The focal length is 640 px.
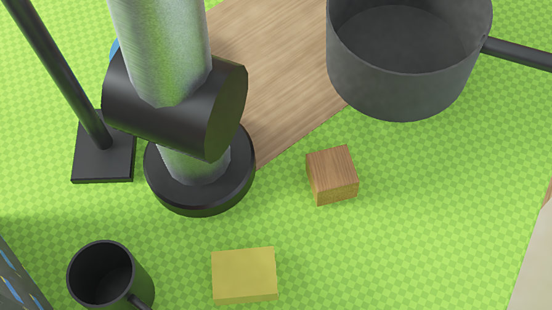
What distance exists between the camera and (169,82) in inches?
22.66

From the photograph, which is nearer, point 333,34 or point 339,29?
point 333,34

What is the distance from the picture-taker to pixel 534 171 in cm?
79.6

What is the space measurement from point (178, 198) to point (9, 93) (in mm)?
313

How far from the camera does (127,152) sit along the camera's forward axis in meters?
0.82

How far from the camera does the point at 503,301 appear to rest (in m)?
0.73

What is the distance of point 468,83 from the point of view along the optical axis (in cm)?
85.7

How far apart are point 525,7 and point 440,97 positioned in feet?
0.78

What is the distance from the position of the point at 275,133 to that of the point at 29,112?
33.7 cm

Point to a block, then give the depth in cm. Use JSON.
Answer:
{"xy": [331, 175], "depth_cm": 75.2}

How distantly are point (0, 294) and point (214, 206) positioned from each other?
26.7cm

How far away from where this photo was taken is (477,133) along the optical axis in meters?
0.82

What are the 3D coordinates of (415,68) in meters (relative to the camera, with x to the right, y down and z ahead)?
(0.189, -0.117, 0.863)

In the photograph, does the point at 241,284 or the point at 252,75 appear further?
the point at 252,75

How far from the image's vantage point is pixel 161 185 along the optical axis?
2.525 ft

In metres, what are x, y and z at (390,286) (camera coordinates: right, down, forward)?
(0.133, 0.153, 0.740)

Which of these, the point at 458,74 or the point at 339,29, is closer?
the point at 458,74

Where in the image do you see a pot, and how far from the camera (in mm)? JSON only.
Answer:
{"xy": [412, 50], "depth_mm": 876}

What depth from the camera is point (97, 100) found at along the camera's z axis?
0.87 meters
